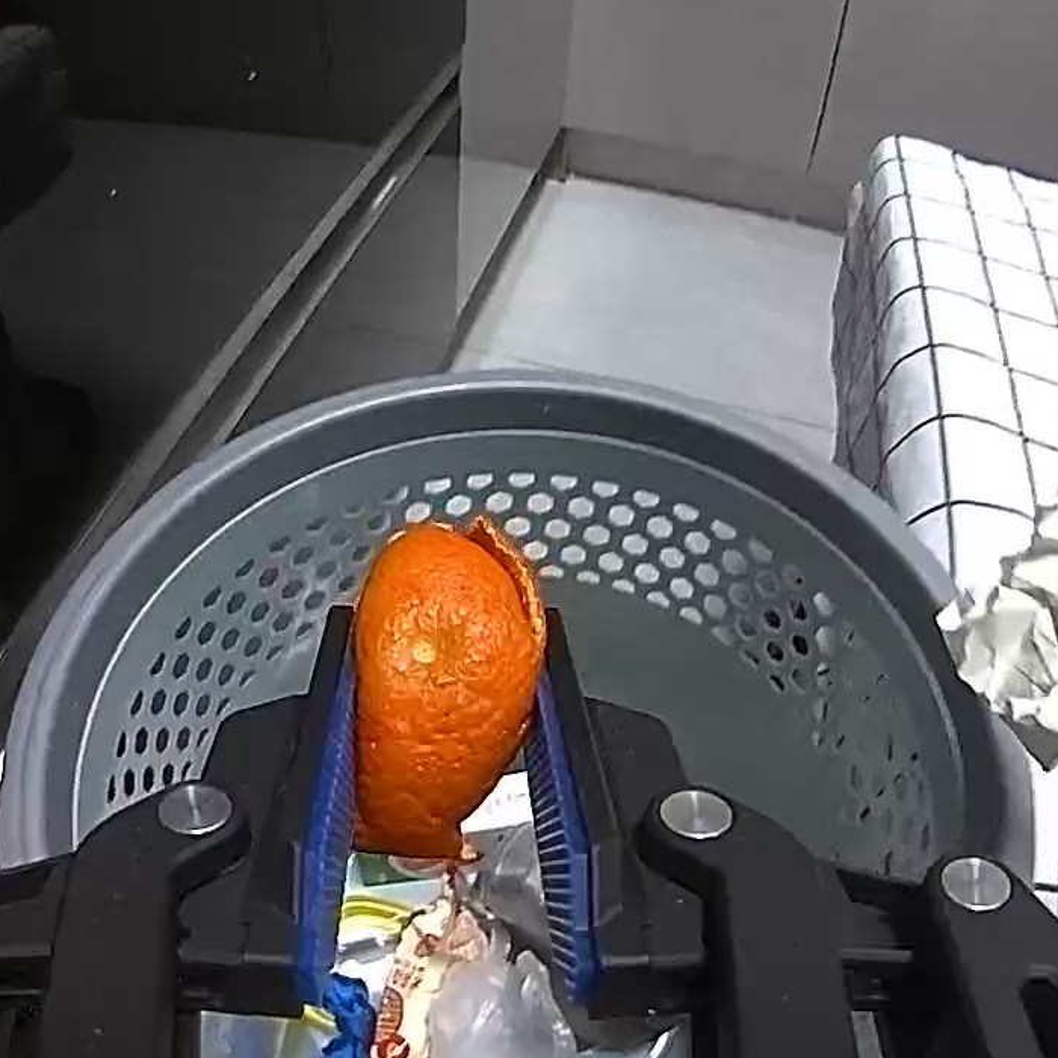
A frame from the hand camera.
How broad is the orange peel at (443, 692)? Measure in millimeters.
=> ~20 millimeters
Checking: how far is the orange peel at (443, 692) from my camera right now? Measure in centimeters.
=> ~9.9 centimeters
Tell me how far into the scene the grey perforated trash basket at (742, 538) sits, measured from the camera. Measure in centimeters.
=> ~29.6 centimeters
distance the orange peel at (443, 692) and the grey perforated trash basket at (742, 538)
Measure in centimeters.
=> ~22.1 centimeters
